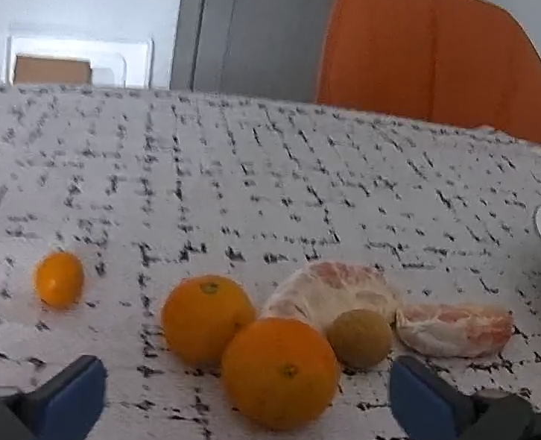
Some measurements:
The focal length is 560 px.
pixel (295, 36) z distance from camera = 173.7cm
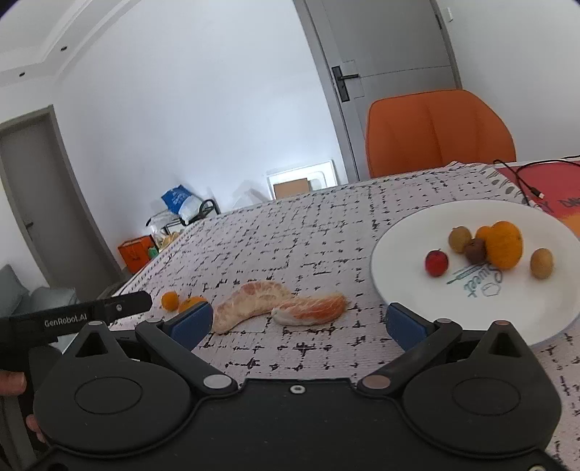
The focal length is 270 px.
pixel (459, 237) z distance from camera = 23.4cm
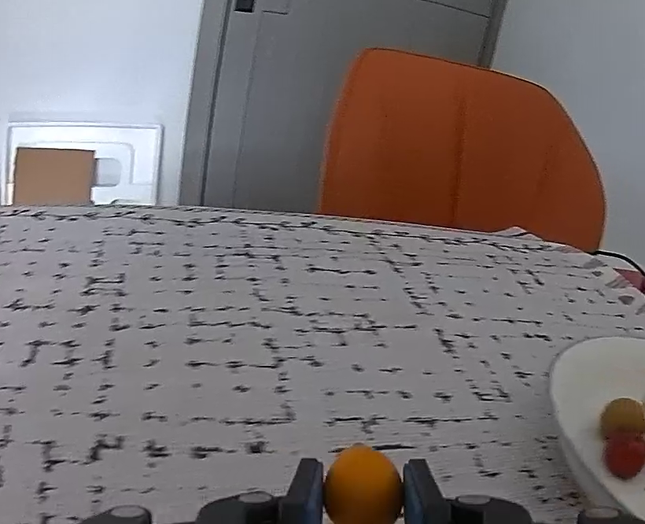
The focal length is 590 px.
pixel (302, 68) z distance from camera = 164.7cm
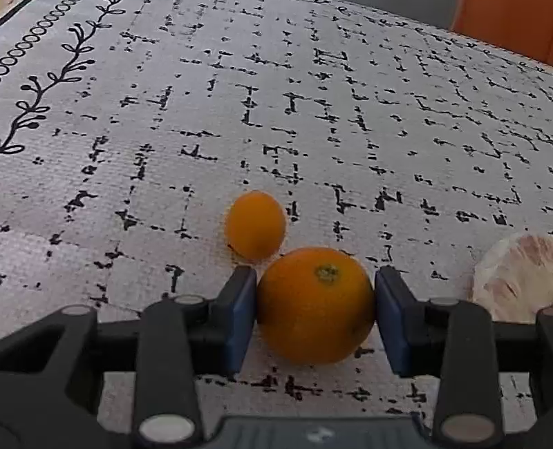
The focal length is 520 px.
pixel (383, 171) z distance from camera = 25.6cm
